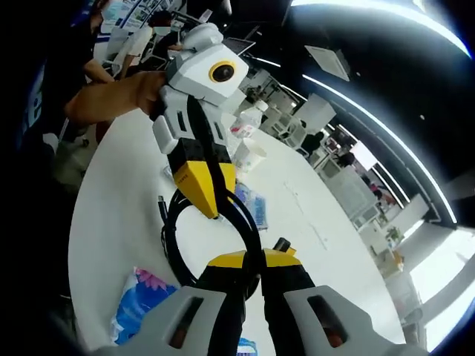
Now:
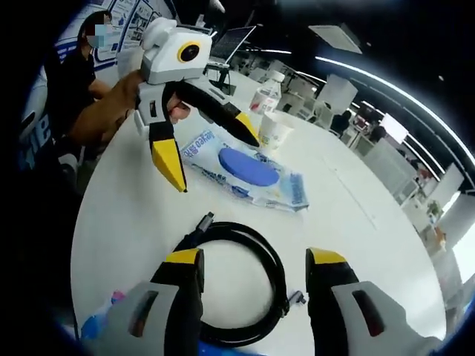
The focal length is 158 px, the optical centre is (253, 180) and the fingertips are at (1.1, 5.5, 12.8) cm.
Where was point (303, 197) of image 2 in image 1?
[264, 220]
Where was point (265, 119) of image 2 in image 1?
[242, 144]
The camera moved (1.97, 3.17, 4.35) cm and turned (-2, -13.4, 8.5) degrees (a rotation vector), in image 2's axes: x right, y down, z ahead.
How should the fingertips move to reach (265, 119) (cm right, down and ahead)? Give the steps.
Same point in image 1: (242, 144)
Lens distortion: too large to triangulate
Depth ≈ 29.8 cm
Right of the camera ≈ 2.4 cm
Down from the camera ≈ -12.3 cm
Offset = (right, down, depth) - fingertips = (2.4, -12.3, 29.8) - (1.1, 5.5, 12.8) = (1.3, -17.8, 17.0) cm
Would the fingertips close on that exact spot? no
